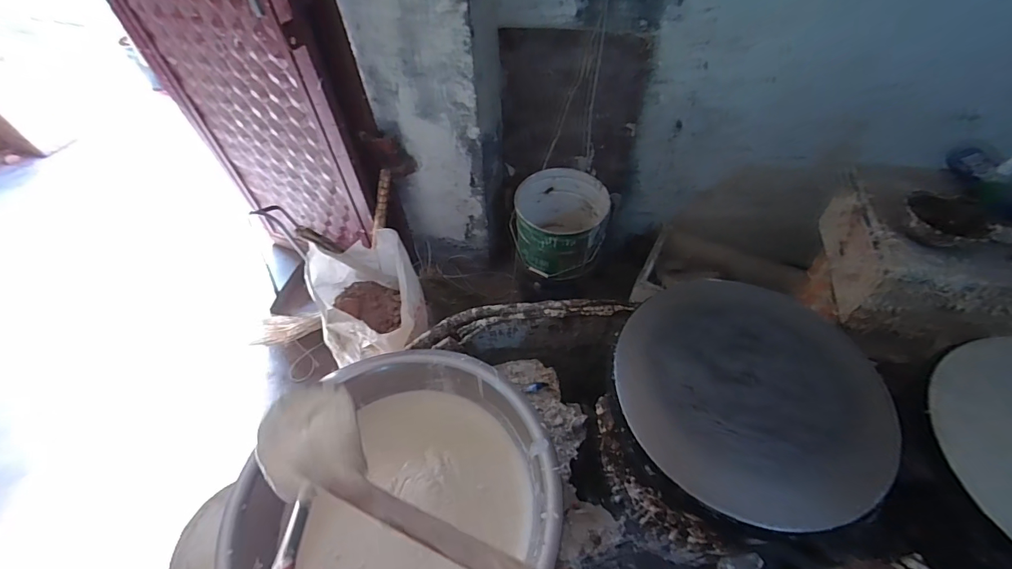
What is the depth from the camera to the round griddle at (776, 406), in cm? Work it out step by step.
Edges: (619, 406), (894, 406)
True span across the line of sight ~ 40.9 cm
Span in pixels = 894 - 619 = 275 px
Focal length ~ 440 px
Depth = focal length * true span / span in pixels = 440 * 40.9 / 275 = 65.4 cm
